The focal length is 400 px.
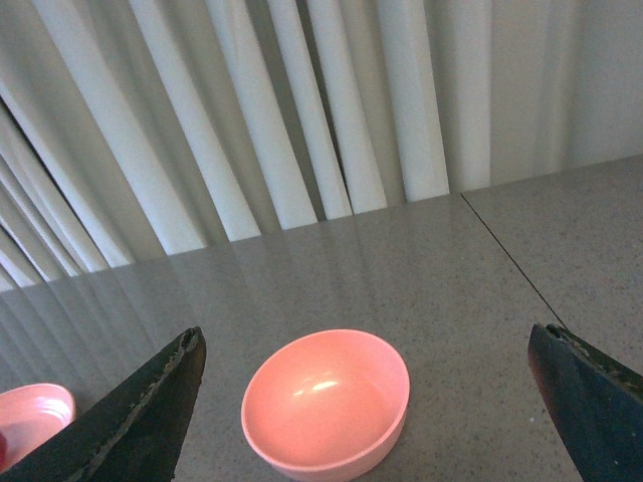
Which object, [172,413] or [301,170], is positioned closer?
[172,413]

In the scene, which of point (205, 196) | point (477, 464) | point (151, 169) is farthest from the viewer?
point (205, 196)

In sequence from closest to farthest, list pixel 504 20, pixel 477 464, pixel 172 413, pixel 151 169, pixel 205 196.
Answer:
pixel 172 413 → pixel 477 464 → pixel 504 20 → pixel 151 169 → pixel 205 196

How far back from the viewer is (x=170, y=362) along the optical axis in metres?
0.085

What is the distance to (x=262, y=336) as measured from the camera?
47.7 centimetres

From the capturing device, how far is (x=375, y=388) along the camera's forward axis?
0.363 m

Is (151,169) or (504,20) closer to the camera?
(504,20)

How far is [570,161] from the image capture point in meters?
0.686

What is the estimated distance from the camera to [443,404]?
342mm

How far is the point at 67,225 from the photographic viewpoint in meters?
0.699

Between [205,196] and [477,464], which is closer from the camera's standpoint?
[477,464]

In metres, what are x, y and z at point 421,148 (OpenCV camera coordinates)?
(0.158, -0.155, 0.635)

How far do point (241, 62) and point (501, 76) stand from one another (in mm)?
390

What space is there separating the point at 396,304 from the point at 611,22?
1.730ft

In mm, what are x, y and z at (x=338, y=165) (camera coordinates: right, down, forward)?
(26, -132, 655)

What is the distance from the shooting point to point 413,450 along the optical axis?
0.314m

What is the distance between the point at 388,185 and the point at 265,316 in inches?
12.61

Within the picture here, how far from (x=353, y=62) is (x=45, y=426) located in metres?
0.591

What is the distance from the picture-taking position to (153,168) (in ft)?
2.154

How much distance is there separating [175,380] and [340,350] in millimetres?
305

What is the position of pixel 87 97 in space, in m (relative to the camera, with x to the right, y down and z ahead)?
(-0.355, -0.225, 0.601)

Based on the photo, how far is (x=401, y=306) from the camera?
464mm
